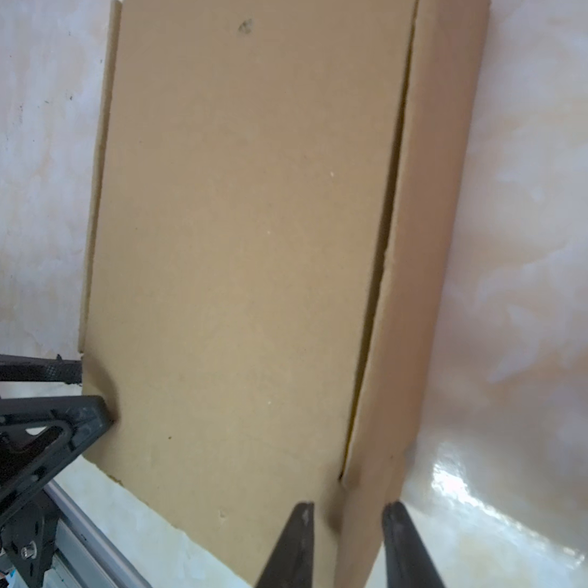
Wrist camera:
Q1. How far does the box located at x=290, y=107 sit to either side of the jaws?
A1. I'd say 0.6 inches left.

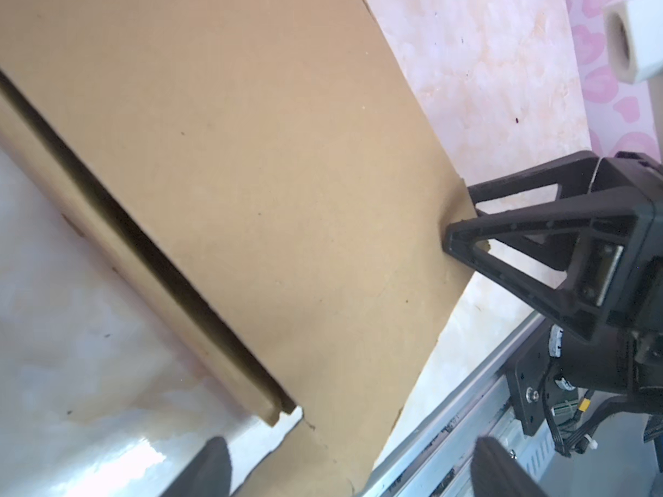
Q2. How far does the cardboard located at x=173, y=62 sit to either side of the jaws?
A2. I'd say 2.0 inches left.

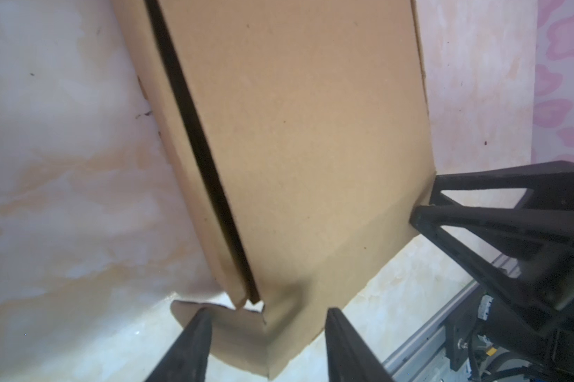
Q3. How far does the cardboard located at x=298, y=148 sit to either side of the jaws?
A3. I'd say 0.5 inches right.

